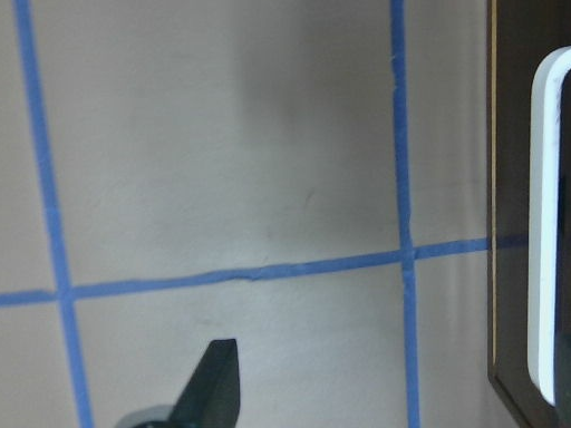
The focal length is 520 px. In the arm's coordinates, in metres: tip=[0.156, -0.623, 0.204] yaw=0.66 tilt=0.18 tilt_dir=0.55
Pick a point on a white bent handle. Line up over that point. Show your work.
White bent handle: pixel (562, 60)
Going straight down, the gripper lands at: (319, 203)
Error right in the image ~ 0.086 m
Error up in the image ~ 0.090 m
Image right, in the arm's axes = (cos(yaw), sin(yaw)) = (cos(0.66), sin(0.66)) = (0.790, 0.613)
Image up, in the arm's axes = (-sin(yaw), cos(yaw)) = (-0.613, 0.790)
Move = error right * image right + error up * image up = 0.086 * (0.790, 0.613) + 0.090 * (-0.613, 0.790) = (0.013, 0.124) m
Goal = tip + move = (0.156, -0.623) + (0.013, 0.124) = (0.169, -0.499) m
Distance to move = sqrt(0.013**2 + 0.124**2) = 0.125 m
Lined up to begin with (within 0.02 m)? 0.125 >= 0.02, so no
